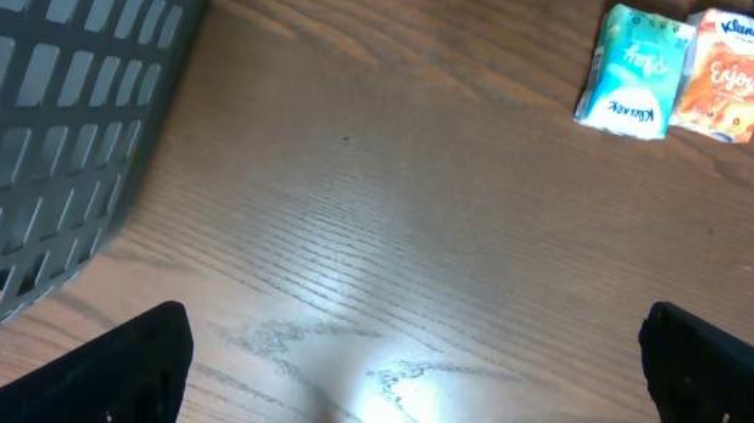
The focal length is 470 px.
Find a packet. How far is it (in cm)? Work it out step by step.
Position in the image: (639, 56)
Opposite edges: (617, 134), (652, 14)
Apparent size = √((652 - 617)² + (134 - 14)²) = 125 px
True size ≈ 7.5 cm
Depth = focal length · true size / apparent size = 470 · 7.5 / 125 = 28.2 cm
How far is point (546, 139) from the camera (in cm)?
32.1
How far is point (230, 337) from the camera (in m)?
0.341
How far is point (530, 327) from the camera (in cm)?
33.3
